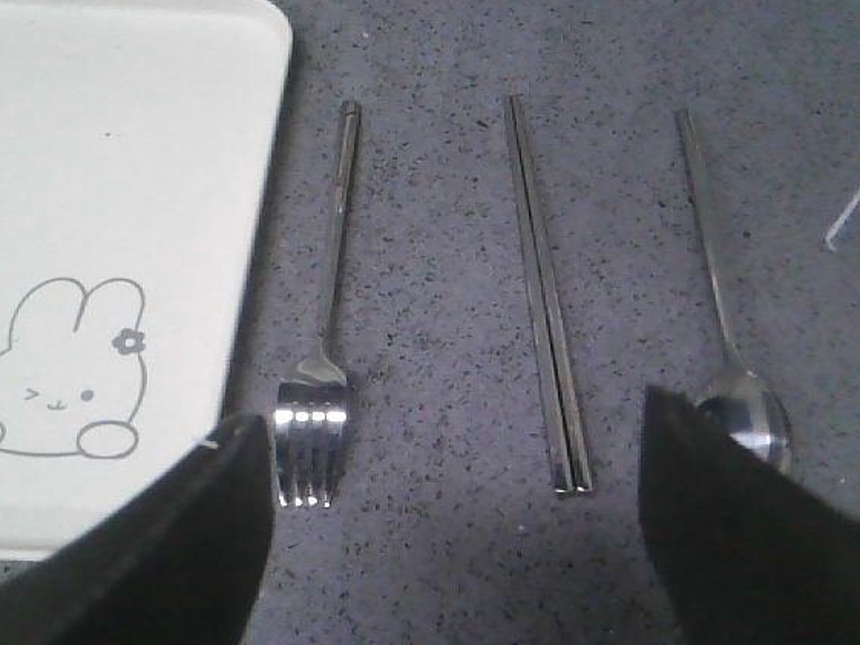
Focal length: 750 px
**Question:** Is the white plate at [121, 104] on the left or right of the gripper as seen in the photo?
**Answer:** left

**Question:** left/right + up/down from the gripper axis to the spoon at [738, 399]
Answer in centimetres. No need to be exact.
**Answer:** right: 10 cm, down: 8 cm

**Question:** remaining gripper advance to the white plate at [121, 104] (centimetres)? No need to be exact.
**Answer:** 25 cm

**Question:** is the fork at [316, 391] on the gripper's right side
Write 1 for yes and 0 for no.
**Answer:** 0

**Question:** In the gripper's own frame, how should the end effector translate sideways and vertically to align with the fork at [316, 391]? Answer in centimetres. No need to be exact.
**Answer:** left: 5 cm, down: 7 cm

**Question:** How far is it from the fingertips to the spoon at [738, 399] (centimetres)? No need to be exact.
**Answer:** 20 cm

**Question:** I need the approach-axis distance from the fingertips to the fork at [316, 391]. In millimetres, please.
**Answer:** 143 mm

